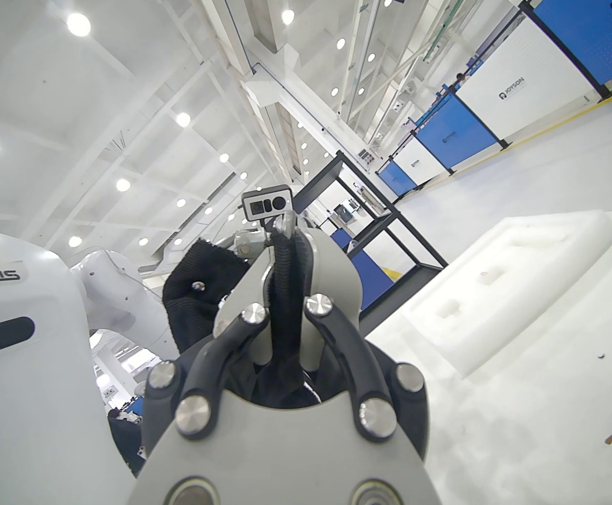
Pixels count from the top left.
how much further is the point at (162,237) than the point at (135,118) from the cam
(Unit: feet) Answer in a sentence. It's 7.1 feet deeper.
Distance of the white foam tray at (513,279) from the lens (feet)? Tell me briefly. Depth: 1.2 feet.
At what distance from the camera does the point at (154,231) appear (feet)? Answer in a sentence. I'd say 14.4 feet.
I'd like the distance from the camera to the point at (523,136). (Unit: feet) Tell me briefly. Maybe 9.5 feet.
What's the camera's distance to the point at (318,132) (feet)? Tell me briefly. Maybe 11.1 feet.
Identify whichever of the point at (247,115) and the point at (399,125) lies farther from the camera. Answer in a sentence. The point at (399,125) is deeper.
